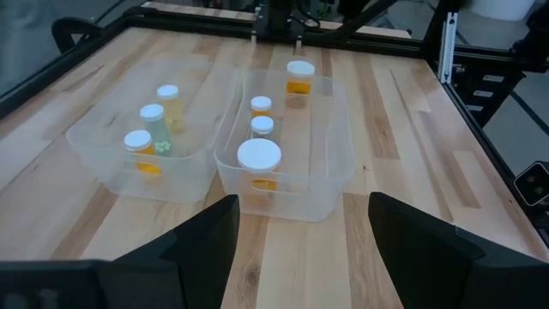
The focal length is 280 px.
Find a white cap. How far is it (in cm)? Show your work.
Location: (260, 154)
Edge pixels: (238, 156), (280, 156)
Apparent span = 280 - 238 = 42 px
True span ~ 4.4 cm
Depth = focal length * true span / apparent span = 280 * 4.4 / 42 = 29.3 cm
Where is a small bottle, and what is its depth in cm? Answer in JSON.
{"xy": [138, 140], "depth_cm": 29.3}
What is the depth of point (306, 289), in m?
0.26
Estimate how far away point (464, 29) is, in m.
3.14
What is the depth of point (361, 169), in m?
0.38
